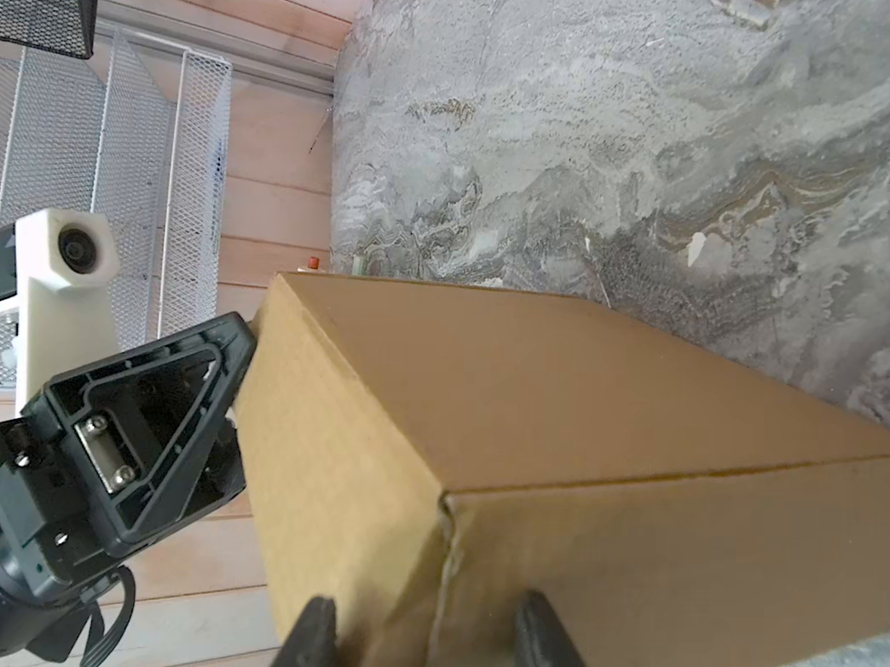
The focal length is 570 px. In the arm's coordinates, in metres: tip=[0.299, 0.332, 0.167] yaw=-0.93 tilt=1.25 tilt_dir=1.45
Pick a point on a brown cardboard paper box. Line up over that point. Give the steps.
Brown cardboard paper box: pixel (489, 444)
Spot straight below the gripper: (658, 590)
Gap right in the image ≈ 0.002 m
Gap up in the image ≈ 0.028 m
Image right, in the arm's axes = (cos(yaw), sin(yaw)) = (cos(-0.93), sin(-0.93)) = (0.598, -0.802)
Image up, in the arm's axes = (-sin(yaw), cos(yaw)) = (0.802, 0.598)
Move = gap right × image right + gap up × image up = 0.002 × (0.598, -0.802) + 0.028 × (0.802, 0.598) = (0.024, 0.015) m
New position = tip + move = (0.299, 0.332) + (0.024, 0.015) = (0.323, 0.347) m
Distance to move = √(0.024² + 0.015²) = 0.028 m
Already lined up (within 0.02 m)? 0.028 ≥ 0.02, so no
